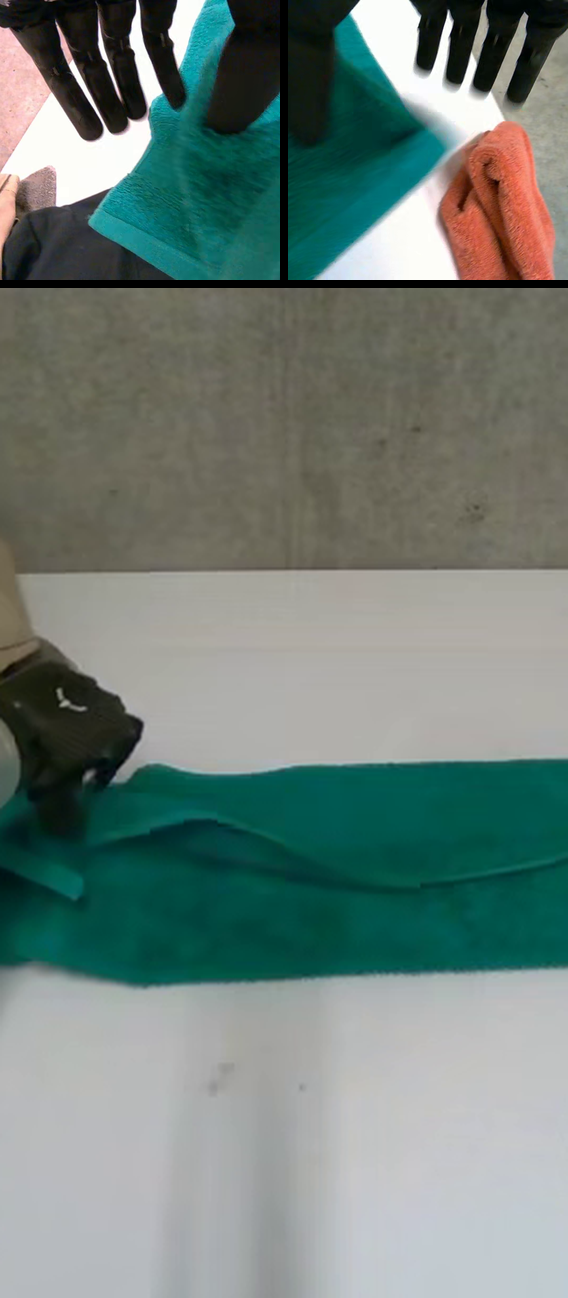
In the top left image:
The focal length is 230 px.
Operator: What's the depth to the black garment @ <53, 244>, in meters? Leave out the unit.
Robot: 0.199
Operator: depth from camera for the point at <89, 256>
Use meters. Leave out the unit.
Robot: 0.181
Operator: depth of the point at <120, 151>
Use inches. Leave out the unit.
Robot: 10.8
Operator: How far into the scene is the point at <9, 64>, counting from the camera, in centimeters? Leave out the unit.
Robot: 49.6
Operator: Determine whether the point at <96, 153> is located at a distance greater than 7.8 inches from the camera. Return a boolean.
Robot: true
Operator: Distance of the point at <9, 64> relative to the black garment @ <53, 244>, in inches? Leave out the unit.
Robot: 17.2
